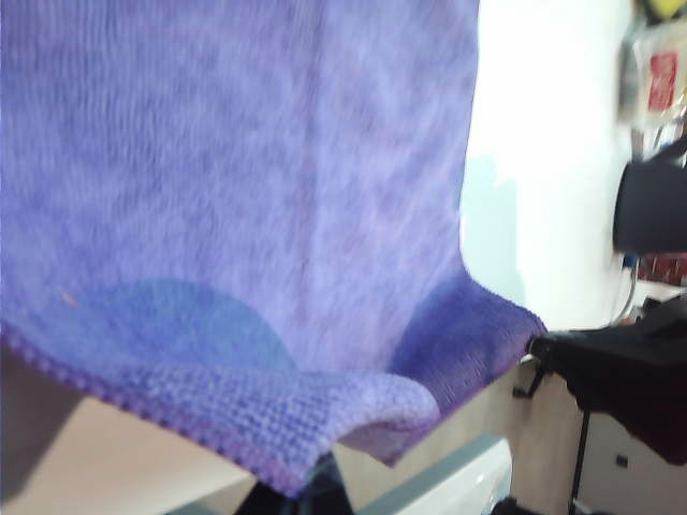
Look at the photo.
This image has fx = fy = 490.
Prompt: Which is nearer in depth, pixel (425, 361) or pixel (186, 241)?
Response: pixel (186, 241)

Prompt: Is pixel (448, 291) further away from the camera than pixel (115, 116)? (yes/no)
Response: yes

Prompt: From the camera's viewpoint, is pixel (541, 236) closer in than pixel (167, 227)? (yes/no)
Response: no

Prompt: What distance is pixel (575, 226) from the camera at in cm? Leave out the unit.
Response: 56.4

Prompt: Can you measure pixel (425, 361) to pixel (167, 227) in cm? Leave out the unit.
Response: 16.7

